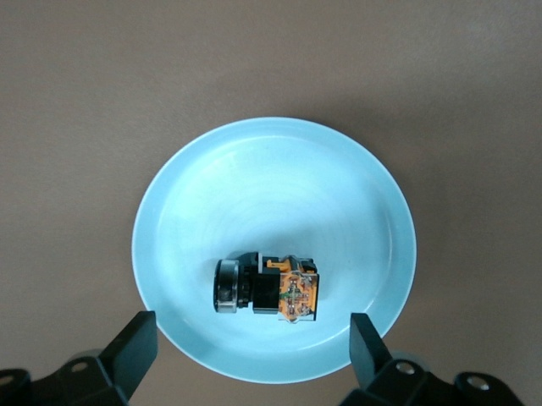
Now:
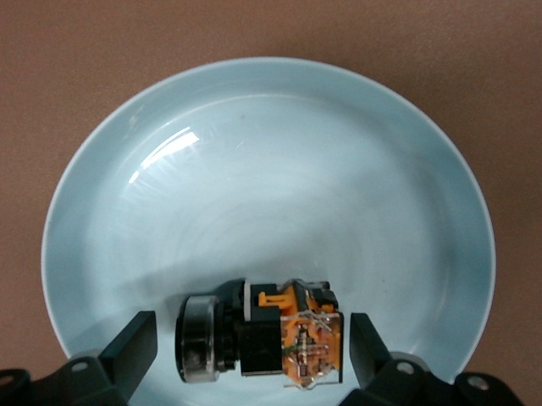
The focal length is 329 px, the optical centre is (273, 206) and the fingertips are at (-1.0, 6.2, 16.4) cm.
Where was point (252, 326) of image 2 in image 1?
[262, 276]
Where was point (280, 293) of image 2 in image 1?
[281, 262]
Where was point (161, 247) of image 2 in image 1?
[205, 226]
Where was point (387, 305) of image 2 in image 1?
[350, 277]
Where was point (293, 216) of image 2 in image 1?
[293, 213]
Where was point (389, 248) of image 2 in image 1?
[353, 239]
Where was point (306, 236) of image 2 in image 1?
[300, 226]
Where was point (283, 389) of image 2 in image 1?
[278, 322]
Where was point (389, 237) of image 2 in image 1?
[354, 232]
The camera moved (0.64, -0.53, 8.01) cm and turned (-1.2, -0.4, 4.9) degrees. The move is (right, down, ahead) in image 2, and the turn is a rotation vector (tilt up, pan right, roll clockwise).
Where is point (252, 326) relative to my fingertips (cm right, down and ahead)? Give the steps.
Match in image 1: (262, 276)
Lens distortion: small
Without the rotation = (262, 276) rotated by (1.2, 0.4, -4.9) degrees = (270, 269)
Parallax in y = 269 − 326 = -57 px
Pixels from centre = 269 − 206 = 63 px
Depth = (focal length × move down − pixels from centre × move ahead) / parallax = (329 × (-0.53) − 63 × 8.01) / (-57) = (-174.37 − 504.63) / (-57) = -679 / (-57) = 11.9 cm
Right of the camera = (x − centre x) × depth / focal length = (252 − 273) × 11.9 / 329 = -0.8 cm
Down from the camera = (y − centre y) × depth / focal length = (326 − 206) × 11.9 / 329 = 4.3 cm
Offset = (right, down, depth) − fingertips = (-0.8, 4.3, 11.9) − (-1.0, 6.2, 16.4) = (0.2, -1.9, -4.5) cm
Would the fingertips close on that exact spot? no
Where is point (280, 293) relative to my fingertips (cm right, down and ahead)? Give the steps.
Match in image 1: (281, 262)
Lens distortion: small
Without the rotation = (281, 262) rotated by (1.2, 0.4, -4.9) degrees = (288, 254)
Parallax in y = 254 − 293 = -39 px
Pixels from centre = 254 − 206 = 48 px
Depth = (focal length × move down − pixels from centre × move ahead) / parallax = (329 × (-0.53) − 48 × 8.01) / (-39) = (-174.37 − 384.48) / (-39) = -558.85 / (-39) = 14.3 cm
Right of the camera = (x − centre x) × depth / focal length = (280 − 273) × 14.3 / 329 = 0.3 cm
Down from the camera = (y − centre y) × depth / focal length = (293 − 206) × 14.3 / 329 = 3.8 cm
Offset = (right, down, depth) − fingertips = (0.3, 3.8, 14.3) − (-1.0, 6.2, 16.4) = (1.3, -2.4, -2.1) cm
Would the fingertips close on that exact spot? no
